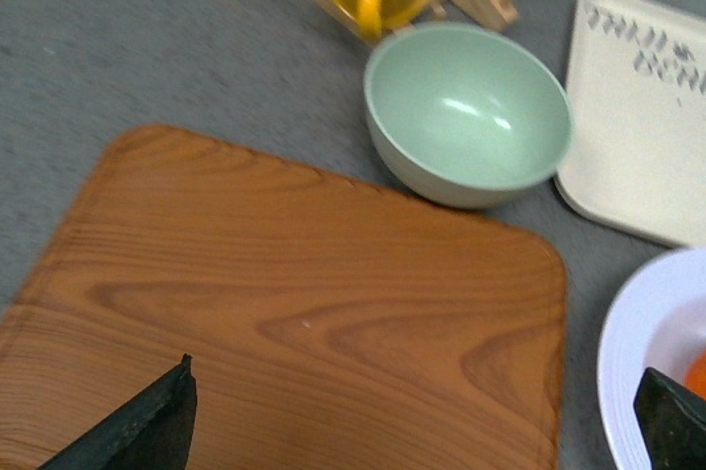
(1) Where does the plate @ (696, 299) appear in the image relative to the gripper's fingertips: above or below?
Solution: Above.
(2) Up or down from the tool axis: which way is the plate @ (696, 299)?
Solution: Down.
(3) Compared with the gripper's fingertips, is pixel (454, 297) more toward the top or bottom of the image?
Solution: Top.
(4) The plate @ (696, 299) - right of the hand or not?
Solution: Yes.
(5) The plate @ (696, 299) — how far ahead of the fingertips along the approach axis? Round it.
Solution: Roughly 21 centimetres.
